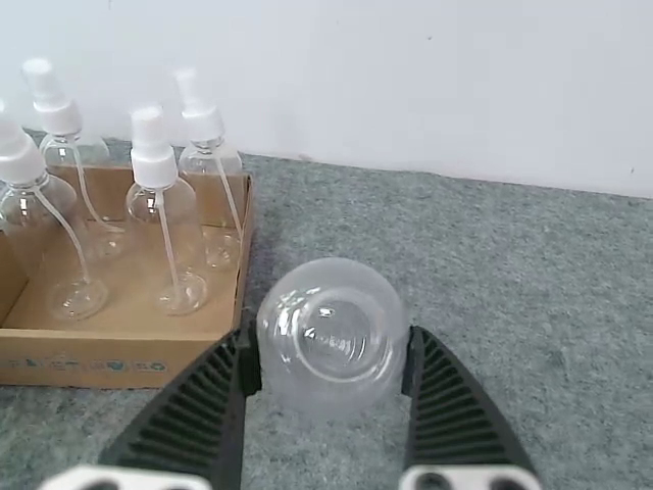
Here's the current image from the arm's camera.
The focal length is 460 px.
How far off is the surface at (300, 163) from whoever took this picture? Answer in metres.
About 0.465 metres from the camera.
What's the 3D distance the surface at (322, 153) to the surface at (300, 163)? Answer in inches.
Roughly 1.0 inches.
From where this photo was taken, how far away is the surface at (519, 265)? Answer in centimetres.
Roughly 37.8 centimetres.
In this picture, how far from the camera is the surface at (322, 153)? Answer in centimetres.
I'd say 46.9 centimetres.
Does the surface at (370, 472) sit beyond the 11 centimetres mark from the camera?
Yes.
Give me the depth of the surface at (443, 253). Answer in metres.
Somewhere near 0.382 metres.
